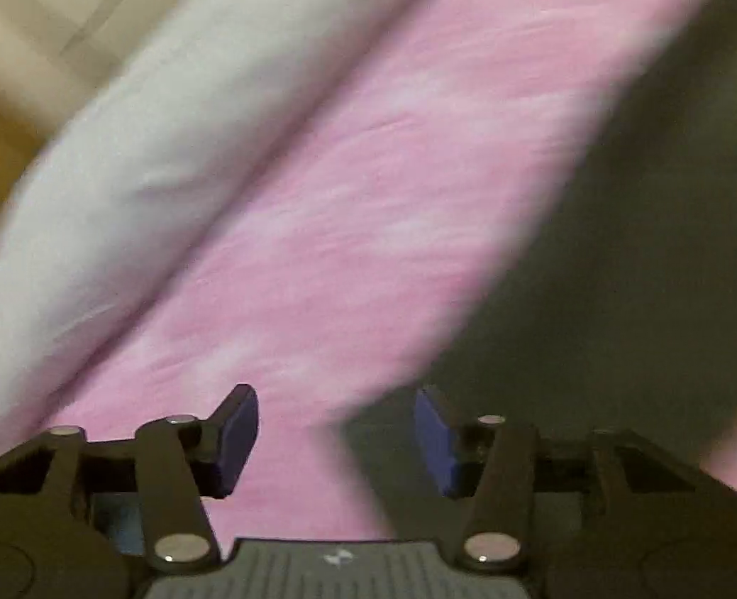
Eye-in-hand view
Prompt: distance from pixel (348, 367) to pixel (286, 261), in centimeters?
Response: roughly 13.0 cm

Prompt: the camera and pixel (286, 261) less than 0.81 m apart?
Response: yes

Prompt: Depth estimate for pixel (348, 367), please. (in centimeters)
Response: roughly 30.7 cm

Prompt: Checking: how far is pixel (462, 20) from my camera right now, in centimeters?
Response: roughly 41.7 cm

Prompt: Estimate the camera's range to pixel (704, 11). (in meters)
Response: roughly 0.249 m

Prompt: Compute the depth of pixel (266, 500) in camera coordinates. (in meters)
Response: roughly 0.291 m

